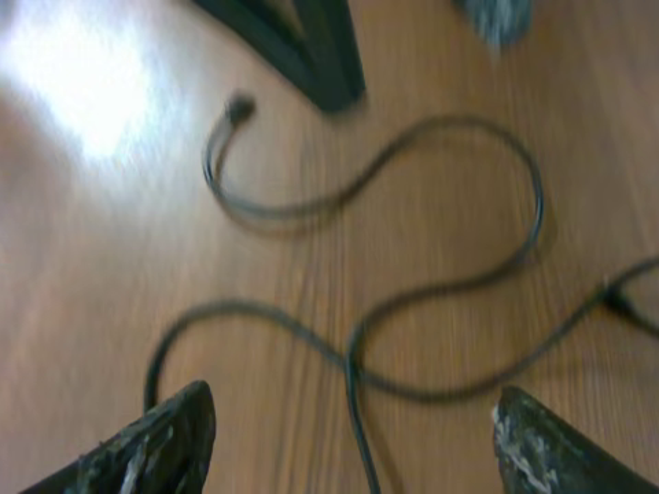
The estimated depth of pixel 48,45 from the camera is 0.416m.
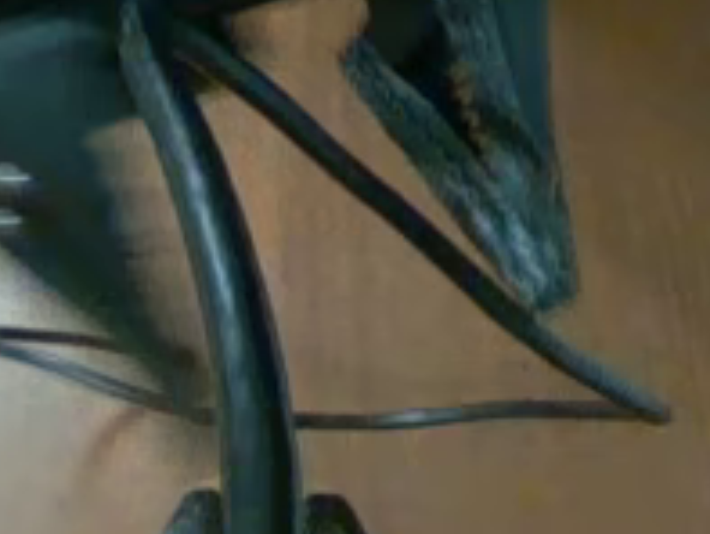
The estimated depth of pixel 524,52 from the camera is 0.214m.
